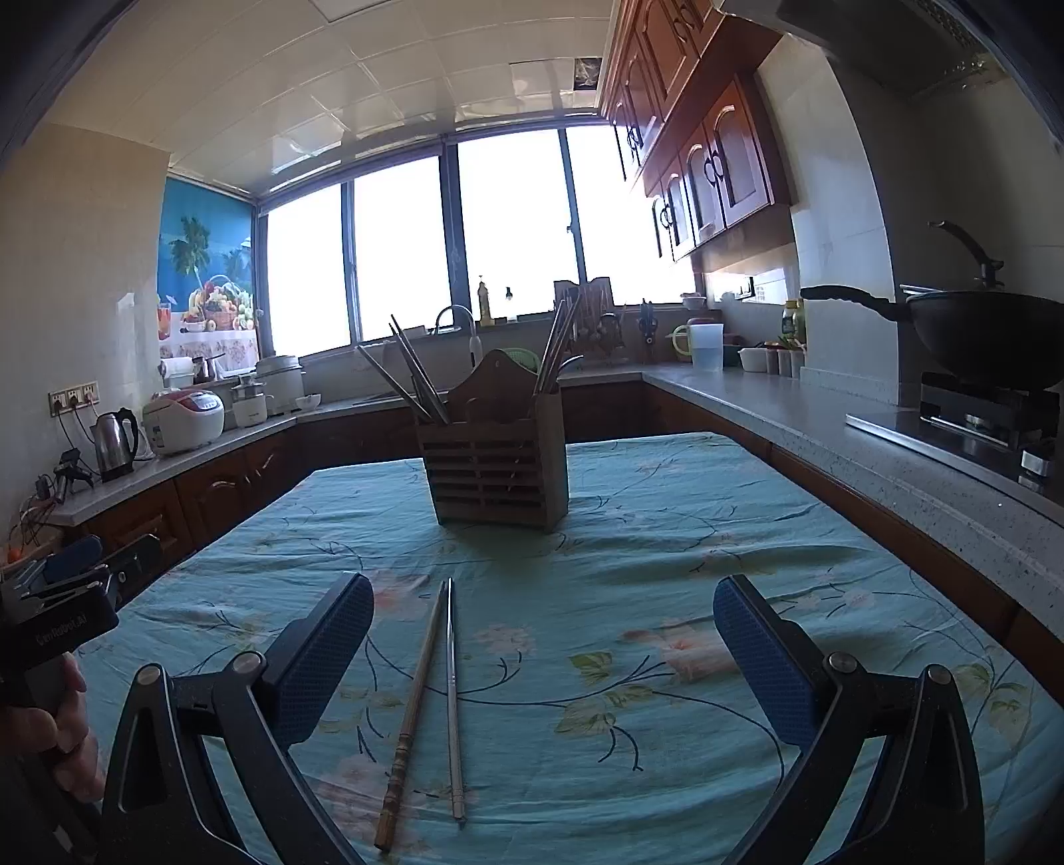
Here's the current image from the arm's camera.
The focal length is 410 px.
The slatted wooden utensil holder — how wide is it in reality? Roughly is fine.
Answer: 148 mm
What is the distance between the camera and the metal chopstick near 451,698? Roughly is fine.
Answer: 189 mm
What depth would a depth sensor at the camera report for the floral teal tablecloth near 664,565? Roughly is fine.
Answer: 295 mm
The wooden chopstick near 411,715 from the floral teal tablecloth, distance? Roughly is fine.
Answer: 208 mm
